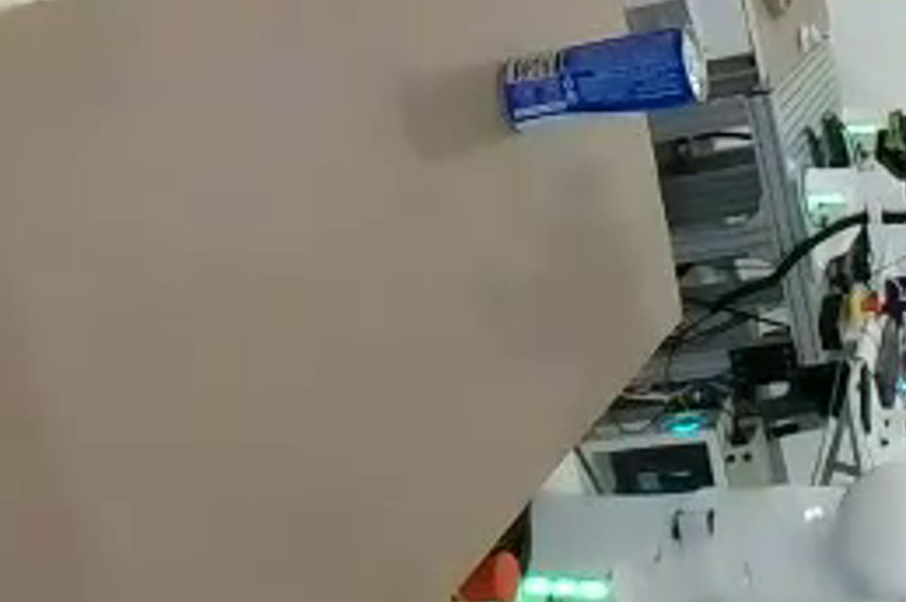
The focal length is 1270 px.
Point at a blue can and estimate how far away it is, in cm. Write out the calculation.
Location: (638, 71)
Opposite edges: (502, 96), (702, 63)
Size in pixels = √((702 - 502)² + (96 - 63)²) = 203 px
True size ≈ 13.8 cm
Distance from the camera = focal length × true size / size in pixels = 1270 × 13.8 / 203 = 86.3 cm
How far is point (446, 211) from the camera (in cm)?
74.9
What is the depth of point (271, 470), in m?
0.558
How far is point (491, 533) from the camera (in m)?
0.764
